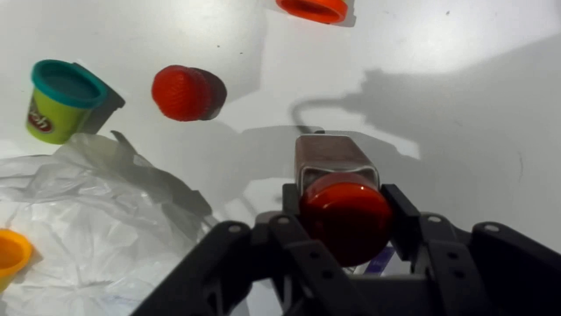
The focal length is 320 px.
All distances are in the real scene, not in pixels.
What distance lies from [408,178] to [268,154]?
0.433 ft

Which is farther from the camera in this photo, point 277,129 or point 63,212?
point 63,212

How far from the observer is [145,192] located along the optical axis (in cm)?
26.1

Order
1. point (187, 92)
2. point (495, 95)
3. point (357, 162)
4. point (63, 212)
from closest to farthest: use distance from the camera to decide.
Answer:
point (357, 162), point (187, 92), point (495, 95), point (63, 212)

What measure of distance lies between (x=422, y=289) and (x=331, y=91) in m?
0.206

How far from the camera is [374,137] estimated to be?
11.25 inches

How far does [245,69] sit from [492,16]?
7.76 inches

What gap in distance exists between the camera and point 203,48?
0.268m

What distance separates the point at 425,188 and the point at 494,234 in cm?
19.5

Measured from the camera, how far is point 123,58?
0.275 meters

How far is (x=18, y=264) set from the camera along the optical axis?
12.66 inches

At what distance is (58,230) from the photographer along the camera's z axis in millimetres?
334

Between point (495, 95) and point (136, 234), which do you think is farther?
point (136, 234)

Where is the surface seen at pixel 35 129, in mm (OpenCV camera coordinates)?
(-198, -25, 259)

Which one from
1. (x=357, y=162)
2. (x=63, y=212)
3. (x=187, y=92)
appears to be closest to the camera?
(x=357, y=162)

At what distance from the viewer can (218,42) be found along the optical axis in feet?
0.872

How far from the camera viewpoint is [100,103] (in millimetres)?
265

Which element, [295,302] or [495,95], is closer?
[295,302]

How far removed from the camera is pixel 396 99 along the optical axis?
0.898 ft

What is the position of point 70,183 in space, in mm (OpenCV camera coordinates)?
(-162, 18, 247)

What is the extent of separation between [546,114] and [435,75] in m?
0.101

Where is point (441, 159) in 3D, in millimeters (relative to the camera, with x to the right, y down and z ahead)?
(143, -1, 289)

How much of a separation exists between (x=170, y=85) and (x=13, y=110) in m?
0.176
